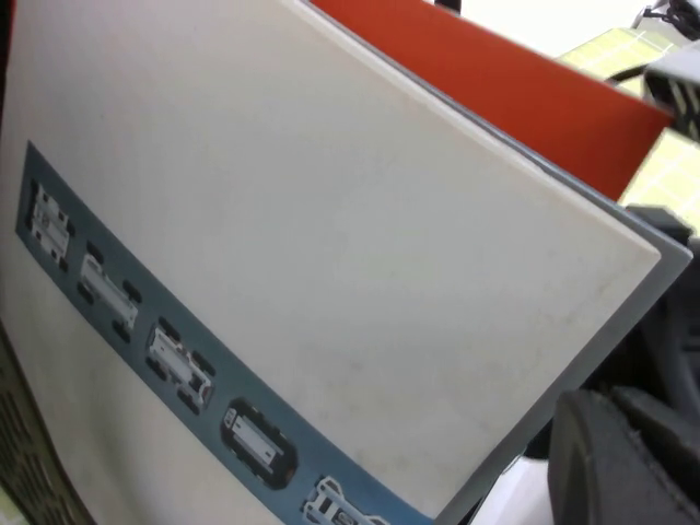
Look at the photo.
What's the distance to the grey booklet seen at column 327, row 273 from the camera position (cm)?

~18.0 cm.

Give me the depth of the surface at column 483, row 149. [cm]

~14.9 cm.

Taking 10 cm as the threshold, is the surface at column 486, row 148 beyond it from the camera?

Yes.

